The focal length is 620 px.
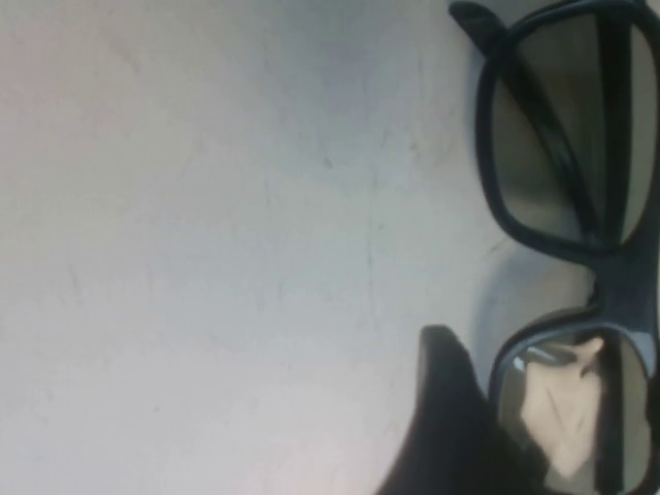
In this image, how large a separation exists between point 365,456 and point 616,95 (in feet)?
0.412

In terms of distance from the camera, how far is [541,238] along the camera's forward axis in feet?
0.560

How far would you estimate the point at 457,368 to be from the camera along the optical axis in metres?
0.096

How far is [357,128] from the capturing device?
0.170 meters

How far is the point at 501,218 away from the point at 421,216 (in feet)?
0.072

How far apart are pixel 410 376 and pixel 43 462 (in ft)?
0.366

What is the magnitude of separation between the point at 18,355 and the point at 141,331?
0.035 metres

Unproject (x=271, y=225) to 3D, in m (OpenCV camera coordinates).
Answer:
(-0.014, -0.008, 0.174)

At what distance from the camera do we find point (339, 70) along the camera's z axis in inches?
6.54

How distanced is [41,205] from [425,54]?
11.0cm

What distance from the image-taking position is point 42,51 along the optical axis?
158 millimetres

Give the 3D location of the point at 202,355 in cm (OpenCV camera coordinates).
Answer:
(-3.5, 2.9, 18.1)

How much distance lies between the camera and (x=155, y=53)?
161 millimetres

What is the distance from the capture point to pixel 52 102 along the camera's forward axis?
16.1cm

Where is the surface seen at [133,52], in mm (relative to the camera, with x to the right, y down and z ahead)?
(-48, -52, 160)

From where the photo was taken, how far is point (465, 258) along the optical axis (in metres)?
0.181

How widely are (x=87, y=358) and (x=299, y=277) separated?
6.5 cm

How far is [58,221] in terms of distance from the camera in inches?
6.62
